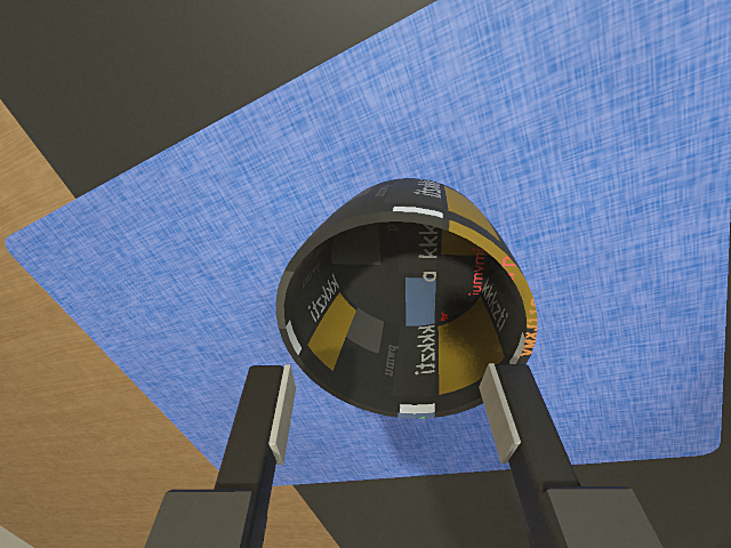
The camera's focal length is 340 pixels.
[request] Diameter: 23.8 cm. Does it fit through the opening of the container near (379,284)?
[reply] No
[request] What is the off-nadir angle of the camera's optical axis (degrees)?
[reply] 32
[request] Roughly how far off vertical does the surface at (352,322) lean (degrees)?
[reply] 7
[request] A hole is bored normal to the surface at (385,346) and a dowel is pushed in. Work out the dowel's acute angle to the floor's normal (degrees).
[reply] 84
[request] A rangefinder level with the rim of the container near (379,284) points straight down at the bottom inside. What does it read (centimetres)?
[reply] 7.0
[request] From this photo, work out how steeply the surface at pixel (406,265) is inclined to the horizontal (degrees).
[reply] 0
